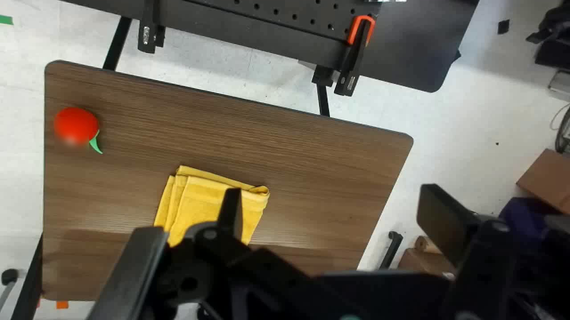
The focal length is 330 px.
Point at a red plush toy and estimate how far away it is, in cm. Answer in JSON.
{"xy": [76, 126], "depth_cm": 44.7}
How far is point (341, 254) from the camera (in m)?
0.709
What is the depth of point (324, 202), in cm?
64.1
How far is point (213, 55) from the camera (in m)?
1.100
